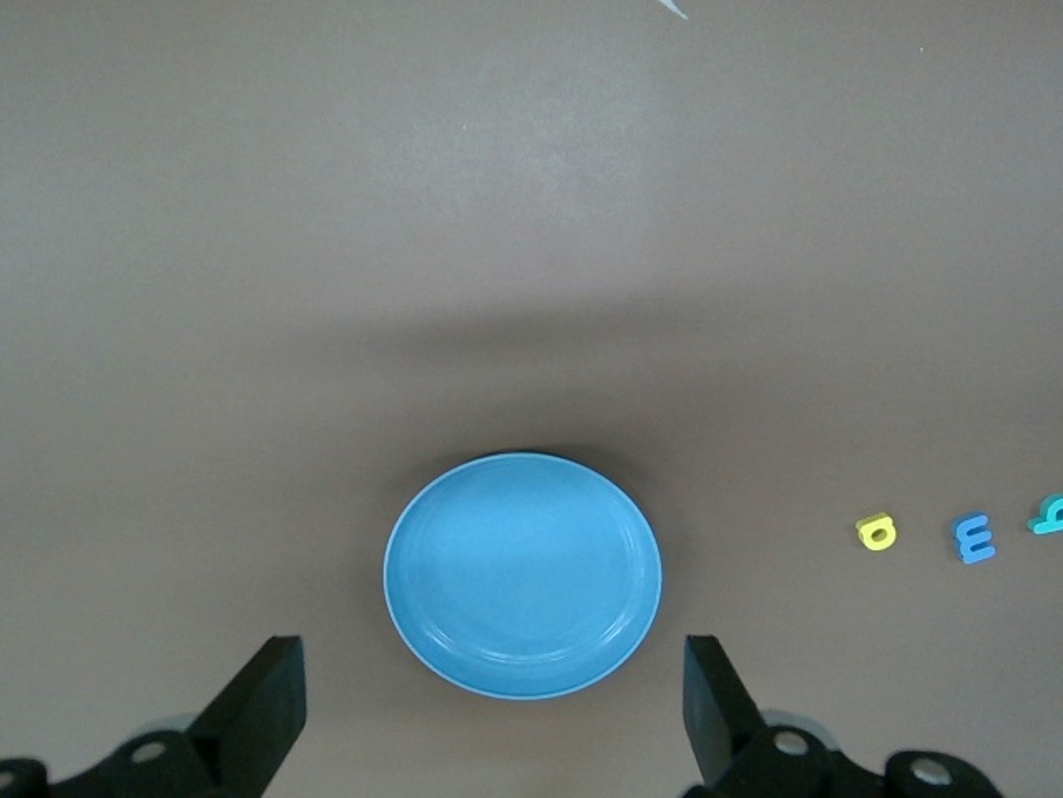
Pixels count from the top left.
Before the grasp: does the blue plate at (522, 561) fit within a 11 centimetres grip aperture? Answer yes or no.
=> No
